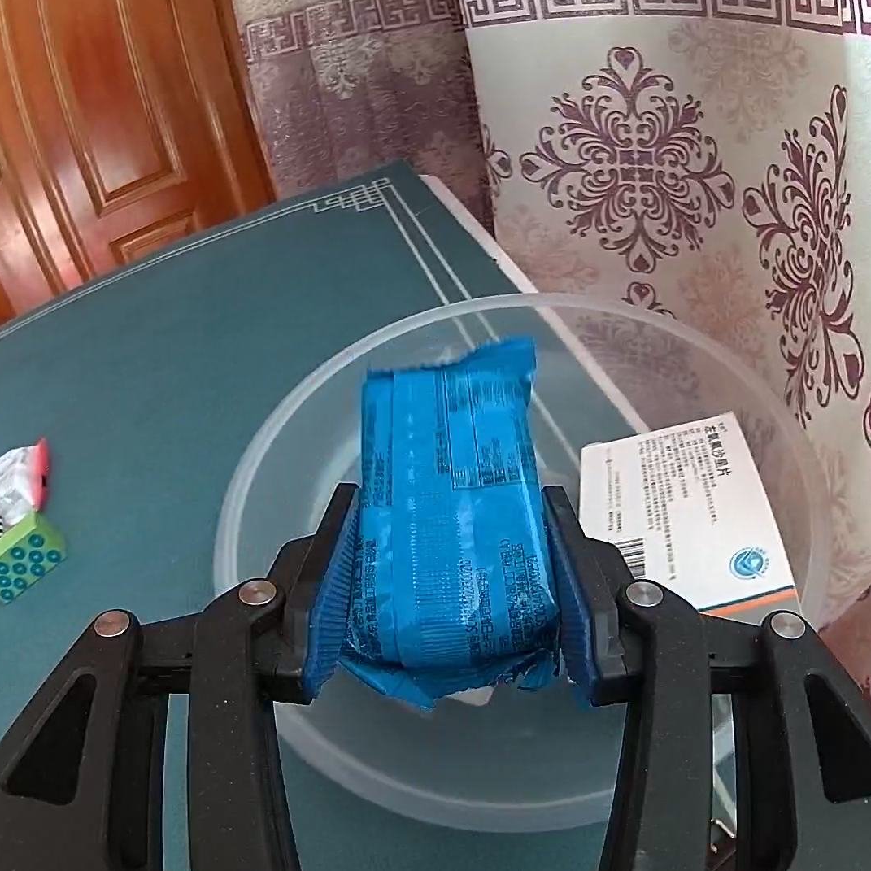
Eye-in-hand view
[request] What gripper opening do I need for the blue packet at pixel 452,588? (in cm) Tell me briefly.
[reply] 3.9 cm
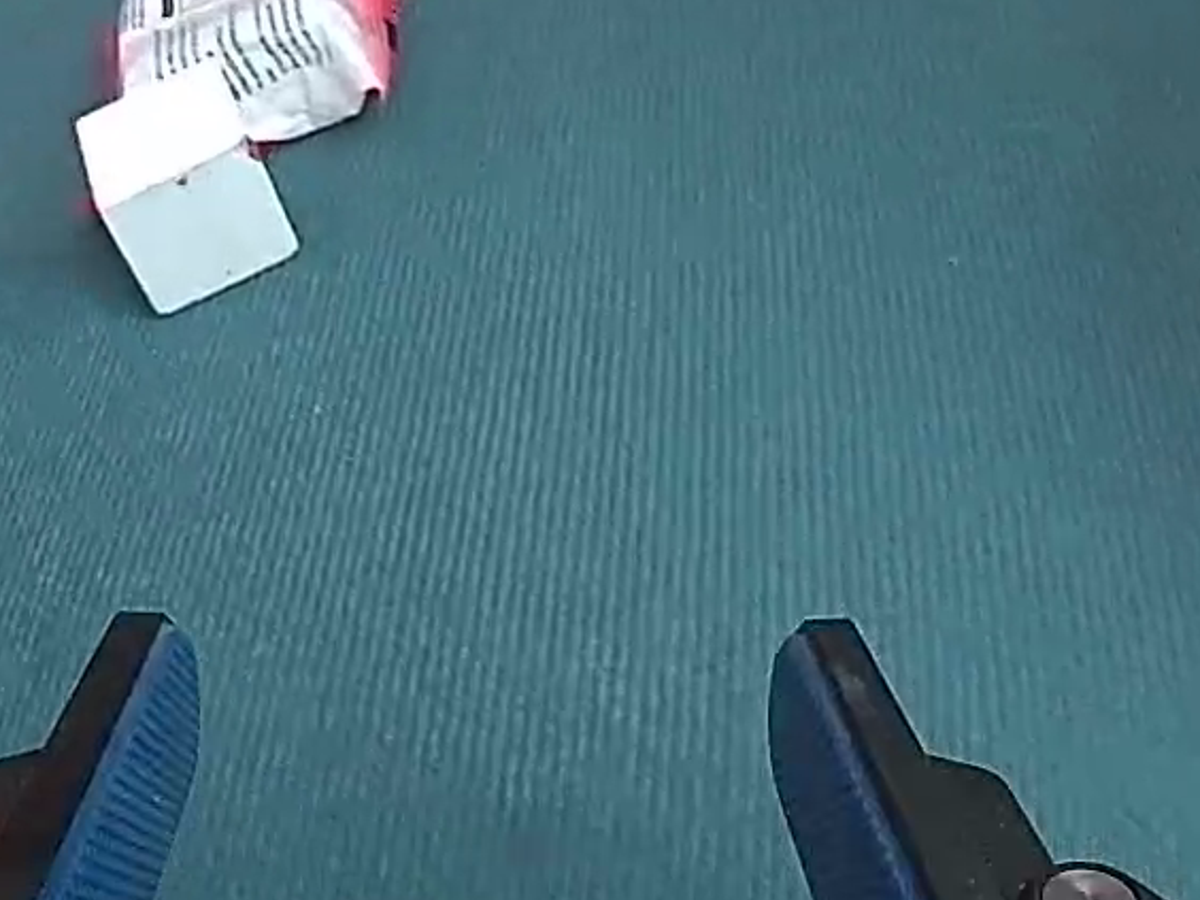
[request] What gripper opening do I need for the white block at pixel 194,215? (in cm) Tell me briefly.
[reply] 2.9 cm
